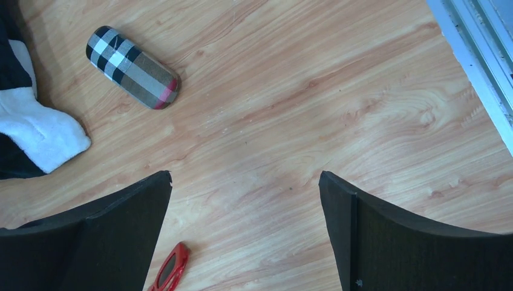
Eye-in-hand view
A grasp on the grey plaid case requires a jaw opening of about 0.057 meters.
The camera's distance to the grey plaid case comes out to 0.339 meters.
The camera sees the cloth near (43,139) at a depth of 0.375 meters.
